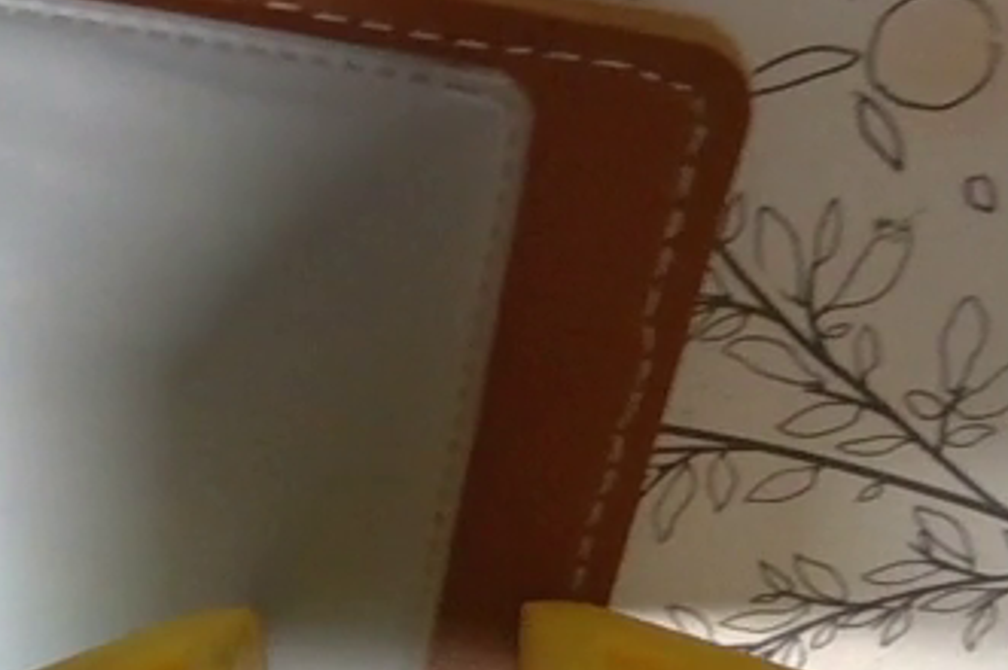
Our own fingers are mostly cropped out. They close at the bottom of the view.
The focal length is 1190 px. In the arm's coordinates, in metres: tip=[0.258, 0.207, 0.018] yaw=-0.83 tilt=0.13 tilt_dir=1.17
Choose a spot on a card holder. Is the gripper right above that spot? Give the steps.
Card holder: pixel (56, 281)
Going straight down, the gripper lands at: (396, 653)
Error right in the picture ~ -0.024 m
Error up in the picture ~ 0.031 m
Picture right, in the arm's axes = (cos(yaw), sin(yaw)) = (cos(-0.83), sin(-0.83)) = (0.675, -0.738)
Picture up, in the arm's axes = (-sin(yaw), cos(yaw)) = (0.738, 0.675)
Move = error right * picture right + error up * picture up = -0.024 * (0.675, -0.738) + 0.031 * (0.738, 0.675) = (0.007, 0.039) m
Goal = tip + move = (0.258, 0.207) + (0.007, 0.039) = (0.265, 0.246) m
Distance to move = sqrt(0.007**2 + 0.039**2) = 0.040 m
Lined up (within 0.02 m)? 0.040 >= 0.02, so no
